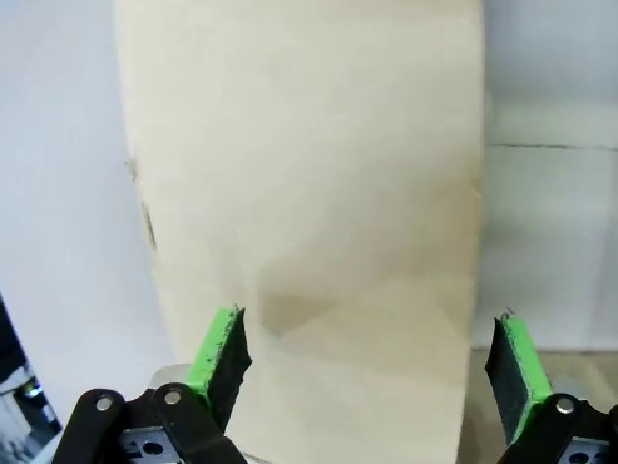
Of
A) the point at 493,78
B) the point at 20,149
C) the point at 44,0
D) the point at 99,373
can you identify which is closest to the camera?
the point at 493,78

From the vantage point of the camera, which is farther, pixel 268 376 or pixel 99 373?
pixel 99 373

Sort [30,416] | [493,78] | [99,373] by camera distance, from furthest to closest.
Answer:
1. [30,416]
2. [99,373]
3. [493,78]

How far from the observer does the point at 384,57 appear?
103mm

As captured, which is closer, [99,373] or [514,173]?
[514,173]

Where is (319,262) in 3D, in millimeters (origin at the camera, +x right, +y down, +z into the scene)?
(3, 9, 135)

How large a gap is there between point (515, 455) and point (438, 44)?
93 millimetres

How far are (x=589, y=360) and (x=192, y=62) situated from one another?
0.26 meters

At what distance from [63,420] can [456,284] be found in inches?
22.49

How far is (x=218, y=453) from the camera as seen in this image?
0.268 feet

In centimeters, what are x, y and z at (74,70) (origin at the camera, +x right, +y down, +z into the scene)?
(-17.0, -11.2, 28.3)

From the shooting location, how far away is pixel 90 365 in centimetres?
41.1

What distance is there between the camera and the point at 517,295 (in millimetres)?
233

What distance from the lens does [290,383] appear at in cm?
16.1

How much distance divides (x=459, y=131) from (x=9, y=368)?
65.73 inches

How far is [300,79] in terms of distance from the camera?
11.6 cm

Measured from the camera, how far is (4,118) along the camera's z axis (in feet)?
1.08

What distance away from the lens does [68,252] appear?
0.36 meters

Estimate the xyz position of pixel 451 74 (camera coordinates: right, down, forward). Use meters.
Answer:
(0.033, -0.037, 0.098)

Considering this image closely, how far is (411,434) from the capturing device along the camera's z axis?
14.5 centimetres

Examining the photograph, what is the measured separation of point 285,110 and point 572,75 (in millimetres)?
150

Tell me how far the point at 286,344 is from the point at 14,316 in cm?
44.2

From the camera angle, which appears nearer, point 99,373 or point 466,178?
point 466,178
